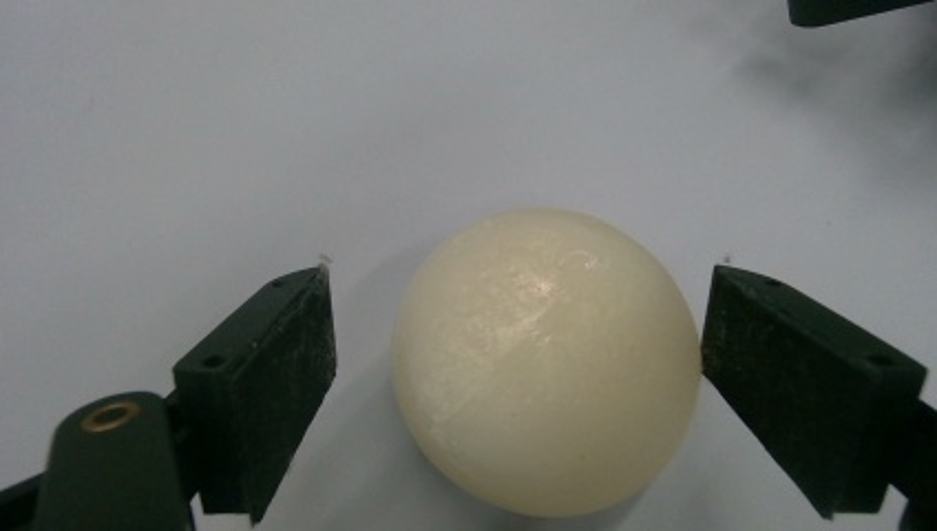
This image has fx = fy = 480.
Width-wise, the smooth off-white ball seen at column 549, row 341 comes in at 6.4 centimetres.
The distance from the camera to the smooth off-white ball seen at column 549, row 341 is 9.4 centimetres.
